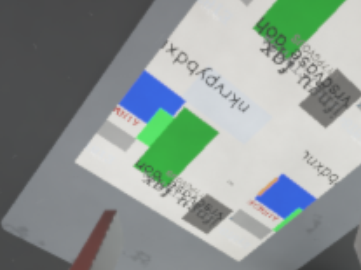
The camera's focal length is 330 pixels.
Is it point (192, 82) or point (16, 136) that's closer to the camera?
Point (192, 82).
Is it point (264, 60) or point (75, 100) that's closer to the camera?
Point (264, 60).
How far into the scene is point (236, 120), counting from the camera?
11.4 in.
